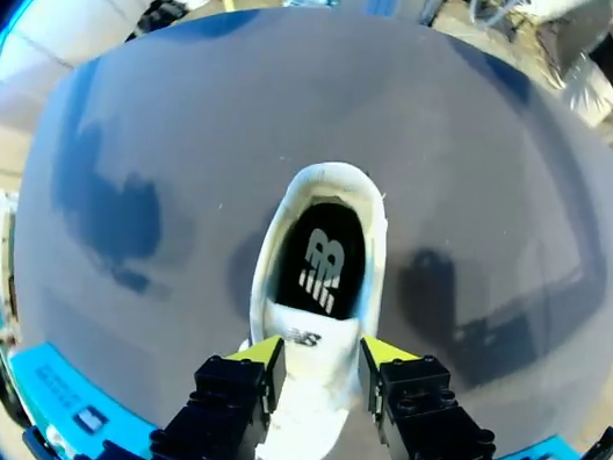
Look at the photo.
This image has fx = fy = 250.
hey which is further back, the black insole at (323, 266) or pixel (197, 51)
=> pixel (197, 51)
hey which is further back, the white tongue at (315, 349) or pixel (250, 248)
=> pixel (250, 248)
hey which is further back, pixel (477, 265) or pixel (289, 331)
=> pixel (477, 265)
hey which is further back, pixel (396, 390) or pixel (197, 231)
=> pixel (197, 231)
For the log: distance between pixel (477, 265) and the white tongue at (315, 349)? No need to be exact. Don't use digits.
=> nineteen centimetres
At what distance from the camera does pixel (410, 260) appear? No need to be exact. Don't use digits.
=> twenty-one centimetres
Length of the straight line joining the black insole at (323, 266) and pixel (289, 331)? No need to be exact. Don't use digits.
=> six centimetres
I want to know how far pixel (197, 231) is from pixel (197, 51). No need to be exact. Don't use digits.
=> twenty-six centimetres
